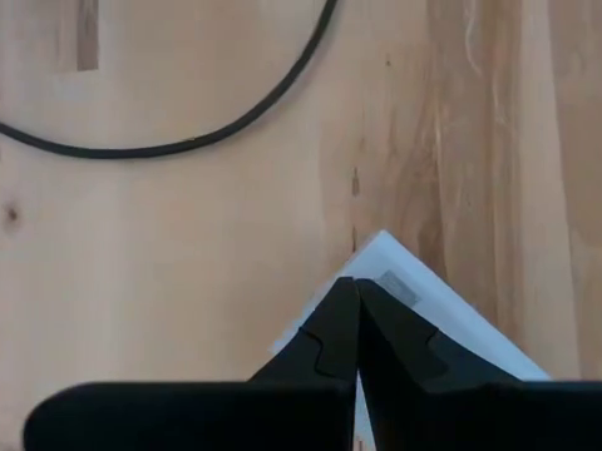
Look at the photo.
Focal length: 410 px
what depth is the spot at (200, 193) at
[1] 96 mm [2] 177 mm [3] 28 mm [4] 52 mm
[2] 177 mm
how far apart the spot at (176, 186) and the spot at (228, 320)
[1] 30 mm [2] 62 mm
[2] 62 mm
In three-dimensional space, how far apart are the spot at (100, 318) and the spot at (499, 269)?
[1] 167 mm [2] 336 mm
[1] 167 mm
